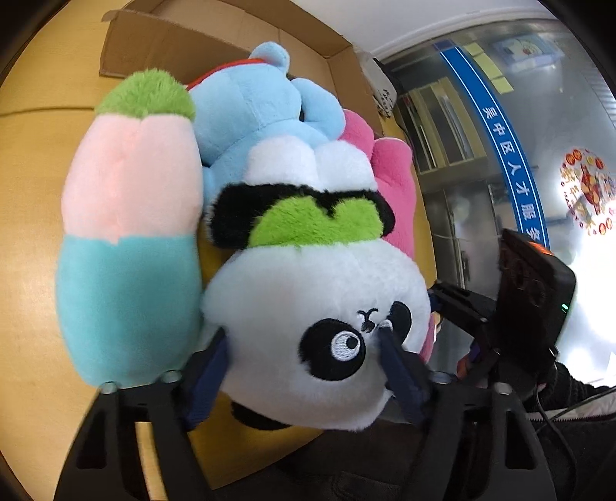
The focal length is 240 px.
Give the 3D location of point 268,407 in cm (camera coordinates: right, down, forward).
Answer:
(-2.1, 8.0, 11.7)

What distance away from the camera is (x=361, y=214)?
0.143m

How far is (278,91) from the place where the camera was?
0.560ft

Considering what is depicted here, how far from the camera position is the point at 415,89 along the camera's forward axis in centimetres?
76.6

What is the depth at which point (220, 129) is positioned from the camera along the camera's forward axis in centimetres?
16.2

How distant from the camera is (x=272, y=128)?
0.570 ft

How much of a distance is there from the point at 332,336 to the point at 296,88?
0.224 metres

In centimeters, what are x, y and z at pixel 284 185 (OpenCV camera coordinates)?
(-1.2, -4.6, 13.0)

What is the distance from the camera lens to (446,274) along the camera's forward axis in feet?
2.540

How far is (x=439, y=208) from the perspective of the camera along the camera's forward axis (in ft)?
2.553

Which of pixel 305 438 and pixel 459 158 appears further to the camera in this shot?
pixel 459 158

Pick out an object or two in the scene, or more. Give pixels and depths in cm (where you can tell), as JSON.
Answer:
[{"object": "panda plush", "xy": [308, 293], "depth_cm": 11.2}, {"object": "yellow table", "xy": [31, 200]}, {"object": "light blue plush", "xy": [262, 112], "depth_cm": 16.5}]

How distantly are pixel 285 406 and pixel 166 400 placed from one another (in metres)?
0.072

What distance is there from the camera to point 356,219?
0.461 ft

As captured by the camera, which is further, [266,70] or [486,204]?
[486,204]

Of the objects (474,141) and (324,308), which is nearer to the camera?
(324,308)

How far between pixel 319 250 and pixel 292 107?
15.1 centimetres

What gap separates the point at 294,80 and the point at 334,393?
0.268 meters
